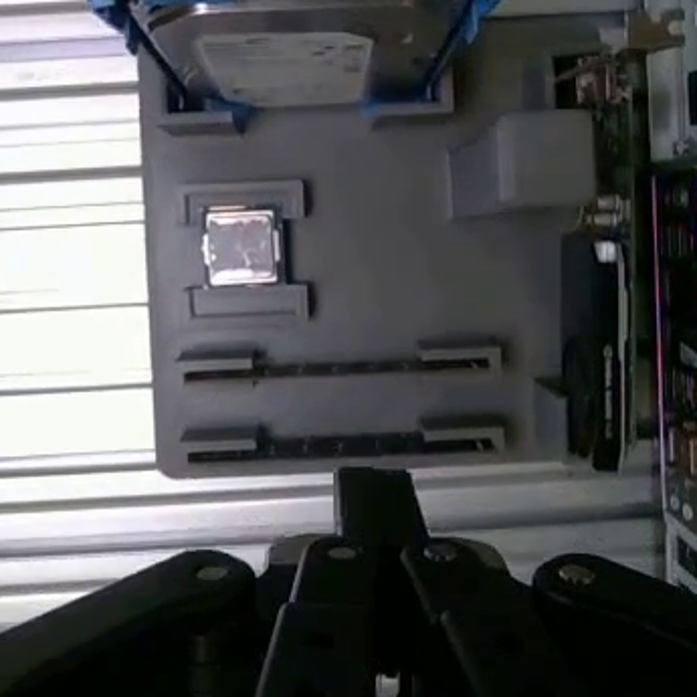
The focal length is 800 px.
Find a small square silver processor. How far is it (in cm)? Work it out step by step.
Position in the image: (243, 239)
Opposite edges: (203, 247), (279, 247)
Span in the image = 279 - 203 = 76 px
Physical span: about 3.4 cm
Depth = focal length * physical span / span in the image = 800 * 3.4 / 76 = 35.8 cm
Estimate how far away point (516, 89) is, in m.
0.372
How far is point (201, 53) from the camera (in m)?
0.267
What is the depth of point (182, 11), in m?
0.229
